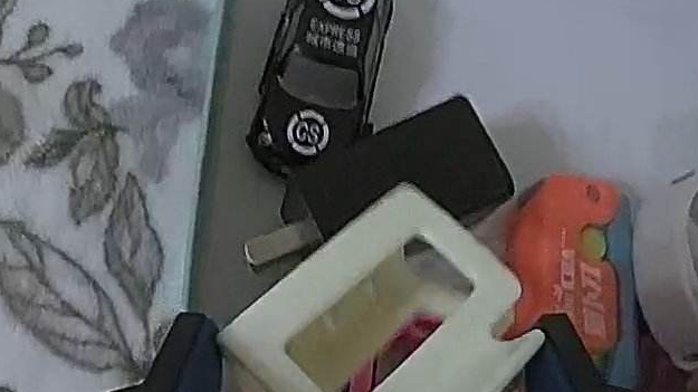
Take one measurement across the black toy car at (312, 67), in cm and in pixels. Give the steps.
Actual size ~ 3.2 cm
Endpoints: (267, 57), (375, 83)
Apparent size = sqrt((375 - 267)**2 + (83 - 57)**2) = 111 px
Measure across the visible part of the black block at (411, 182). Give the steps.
Actual size ~ 5.0 cm
Endpoints: (313, 226), (495, 145)
Apparent size = sqrt((495 - 313)**2 + (226 - 145)**2) = 199 px
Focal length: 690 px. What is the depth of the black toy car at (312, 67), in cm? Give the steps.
Distance = focal length * actual size / apparent size = 690 * 3.2 / 111 = 19.9 cm
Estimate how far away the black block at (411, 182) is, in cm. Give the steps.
Distance = focal length * actual size / apparent size = 690 * 5.0 / 199 = 17.3 cm
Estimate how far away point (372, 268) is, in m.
0.125
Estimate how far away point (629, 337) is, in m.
0.188
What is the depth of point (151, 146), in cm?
19.8
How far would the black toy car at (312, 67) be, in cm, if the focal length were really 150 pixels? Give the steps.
Distance = focal length * actual size / apparent size = 150 * 3.2 / 111 = 4.3 cm
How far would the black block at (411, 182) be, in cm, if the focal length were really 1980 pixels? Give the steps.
Distance = focal length * actual size / apparent size = 1980 * 5.0 / 199 = 49.7 cm
